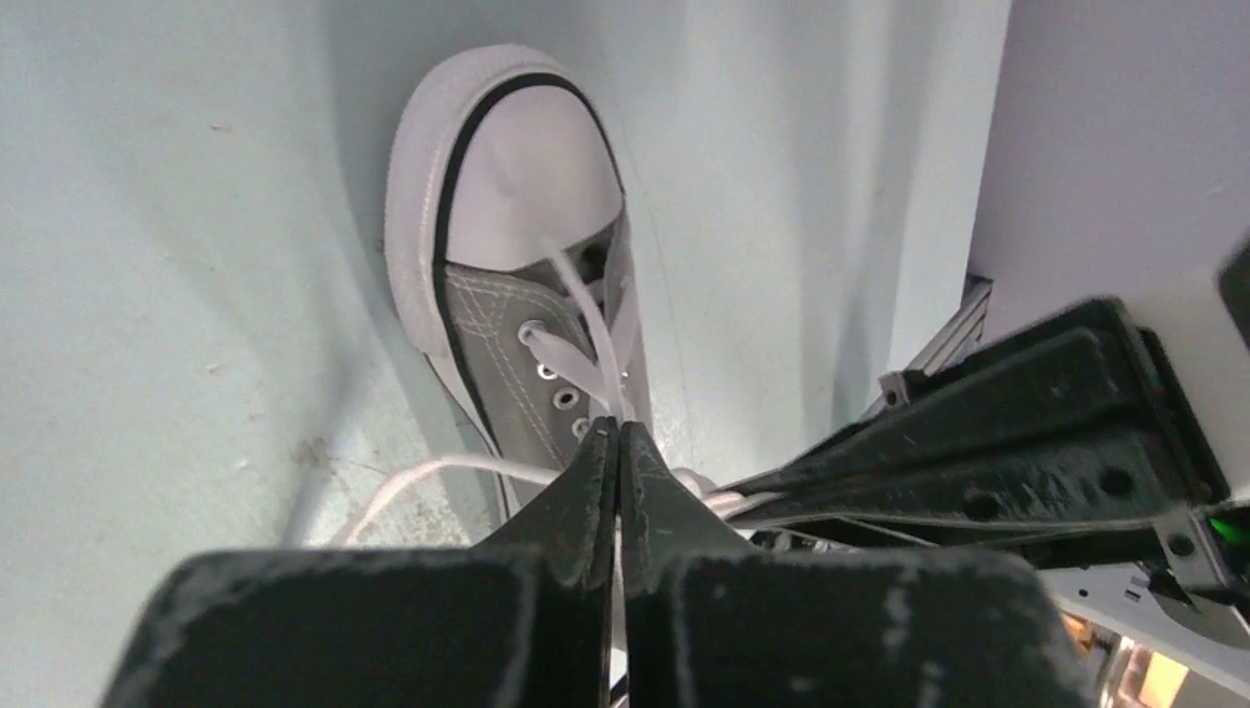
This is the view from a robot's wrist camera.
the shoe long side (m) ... 0.134
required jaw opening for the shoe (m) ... 0.079
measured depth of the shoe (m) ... 0.181
